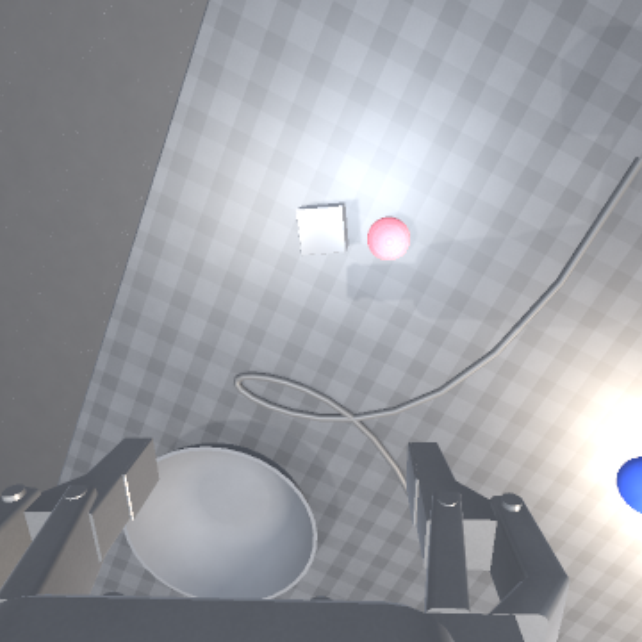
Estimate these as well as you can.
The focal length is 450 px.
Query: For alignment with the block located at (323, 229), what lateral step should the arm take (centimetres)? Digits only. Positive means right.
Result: 0.2
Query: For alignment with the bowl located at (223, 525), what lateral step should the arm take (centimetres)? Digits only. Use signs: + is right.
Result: -9.4
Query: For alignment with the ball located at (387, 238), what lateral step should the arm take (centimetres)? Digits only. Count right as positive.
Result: 4.2
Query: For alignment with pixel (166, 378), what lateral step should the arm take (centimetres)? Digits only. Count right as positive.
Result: -12.8
